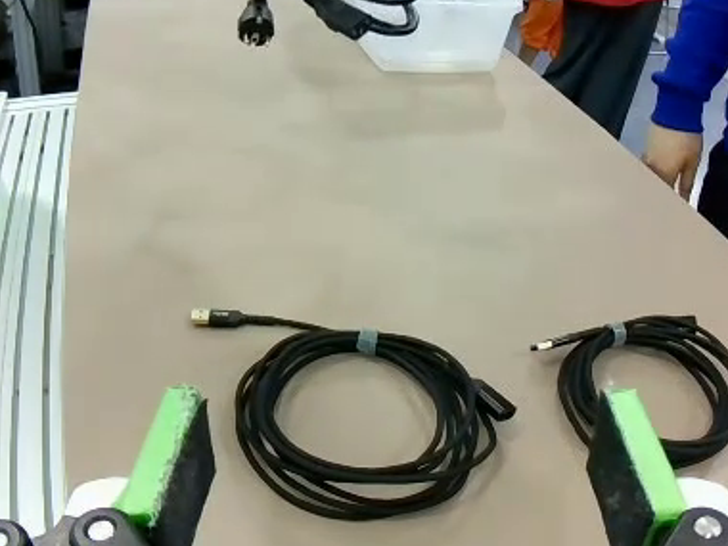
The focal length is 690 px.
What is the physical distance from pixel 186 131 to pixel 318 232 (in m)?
0.217

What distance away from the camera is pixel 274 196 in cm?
61.1

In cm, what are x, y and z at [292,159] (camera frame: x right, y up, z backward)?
(-6.9, 10.8, -66.0)

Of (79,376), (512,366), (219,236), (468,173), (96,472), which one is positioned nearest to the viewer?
(96,472)

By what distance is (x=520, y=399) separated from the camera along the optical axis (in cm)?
44.8

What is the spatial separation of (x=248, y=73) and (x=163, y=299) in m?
0.416

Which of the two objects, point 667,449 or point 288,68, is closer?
point 667,449

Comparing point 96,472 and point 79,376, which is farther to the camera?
point 79,376

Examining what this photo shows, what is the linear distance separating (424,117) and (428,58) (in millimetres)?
127

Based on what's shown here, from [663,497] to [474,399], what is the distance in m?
0.315

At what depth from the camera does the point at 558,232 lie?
60.5 centimetres

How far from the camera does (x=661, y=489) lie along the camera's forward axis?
0.363 feet

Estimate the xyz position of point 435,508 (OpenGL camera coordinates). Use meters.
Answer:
(0.040, -0.134, -0.378)

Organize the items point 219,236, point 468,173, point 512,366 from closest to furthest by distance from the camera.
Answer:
point 512,366 < point 219,236 < point 468,173

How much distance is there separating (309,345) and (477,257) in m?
0.181

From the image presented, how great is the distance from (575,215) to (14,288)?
59.0 cm

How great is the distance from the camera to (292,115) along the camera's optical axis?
737 mm

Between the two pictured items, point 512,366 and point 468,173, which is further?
point 468,173

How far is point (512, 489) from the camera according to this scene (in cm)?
39.2

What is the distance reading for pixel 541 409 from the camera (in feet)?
1.449

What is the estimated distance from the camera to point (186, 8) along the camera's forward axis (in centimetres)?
99.6

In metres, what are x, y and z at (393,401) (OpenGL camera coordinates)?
(0.019, -0.082, -0.438)

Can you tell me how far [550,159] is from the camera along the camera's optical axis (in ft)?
2.333
